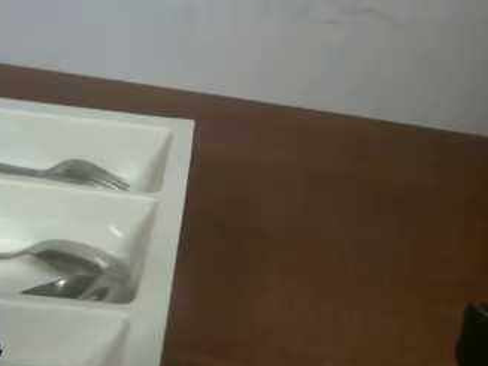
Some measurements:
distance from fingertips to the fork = 350 millimeters
